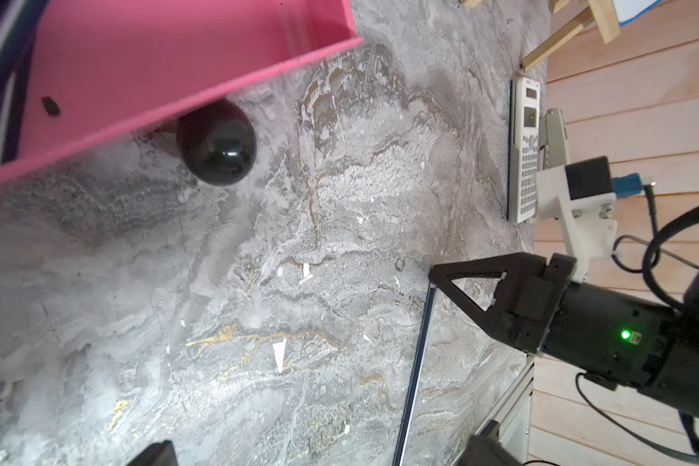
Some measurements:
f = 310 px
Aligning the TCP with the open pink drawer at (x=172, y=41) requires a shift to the left.
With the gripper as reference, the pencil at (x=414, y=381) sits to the right.
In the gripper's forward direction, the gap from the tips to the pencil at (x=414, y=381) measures 6.1 in.
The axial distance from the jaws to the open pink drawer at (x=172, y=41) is 3.3 in.
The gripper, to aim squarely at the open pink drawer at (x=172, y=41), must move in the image up.
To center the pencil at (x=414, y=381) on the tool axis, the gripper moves 3.5 in to the right and 5.0 in down.
